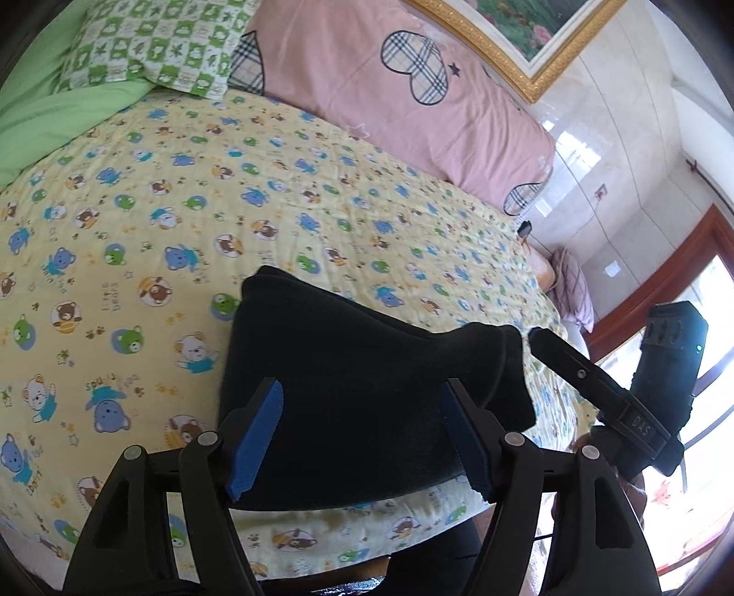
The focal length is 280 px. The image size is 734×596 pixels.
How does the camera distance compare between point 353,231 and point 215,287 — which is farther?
point 353,231

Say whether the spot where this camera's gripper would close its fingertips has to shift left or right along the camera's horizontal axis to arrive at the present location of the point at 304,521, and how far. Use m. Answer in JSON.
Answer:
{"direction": "left", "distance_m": 0.043}

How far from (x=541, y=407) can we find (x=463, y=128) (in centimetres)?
72.4

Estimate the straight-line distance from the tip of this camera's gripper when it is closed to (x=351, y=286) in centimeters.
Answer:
22.8

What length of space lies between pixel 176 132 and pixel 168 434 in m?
0.43

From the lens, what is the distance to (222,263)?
265 millimetres

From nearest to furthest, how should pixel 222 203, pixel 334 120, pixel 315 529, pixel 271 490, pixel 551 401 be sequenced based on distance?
pixel 271 490 < pixel 315 529 < pixel 222 203 < pixel 551 401 < pixel 334 120

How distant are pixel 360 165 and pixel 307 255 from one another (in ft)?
1.01

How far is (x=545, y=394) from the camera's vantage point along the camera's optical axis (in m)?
0.41

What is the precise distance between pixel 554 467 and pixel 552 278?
1.78m

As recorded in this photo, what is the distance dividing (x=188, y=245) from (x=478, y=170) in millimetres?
829

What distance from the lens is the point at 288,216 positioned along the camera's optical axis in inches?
14.17

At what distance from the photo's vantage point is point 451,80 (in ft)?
1.78

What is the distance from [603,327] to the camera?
150.4cm

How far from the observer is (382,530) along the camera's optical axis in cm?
18.8

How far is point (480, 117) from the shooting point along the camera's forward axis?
25.05 inches

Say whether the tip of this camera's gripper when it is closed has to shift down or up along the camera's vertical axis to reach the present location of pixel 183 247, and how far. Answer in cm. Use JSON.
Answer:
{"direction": "up", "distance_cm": 9.6}

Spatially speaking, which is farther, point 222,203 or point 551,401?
point 551,401

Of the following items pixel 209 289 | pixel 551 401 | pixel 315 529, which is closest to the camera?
pixel 315 529

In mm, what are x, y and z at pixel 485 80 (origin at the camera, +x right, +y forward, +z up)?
(380, 592, 694)

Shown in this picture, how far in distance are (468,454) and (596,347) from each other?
89.85 inches

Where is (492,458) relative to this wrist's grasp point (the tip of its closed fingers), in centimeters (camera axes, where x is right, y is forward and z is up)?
(3.8, -6.5, -0.8)

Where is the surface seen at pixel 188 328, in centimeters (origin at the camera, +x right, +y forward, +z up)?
(-14.6, 20.7, -1.8)

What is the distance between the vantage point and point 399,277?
0.40m

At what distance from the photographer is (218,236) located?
0.28 m

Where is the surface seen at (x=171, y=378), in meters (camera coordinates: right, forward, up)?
(-0.144, 0.176, -0.055)
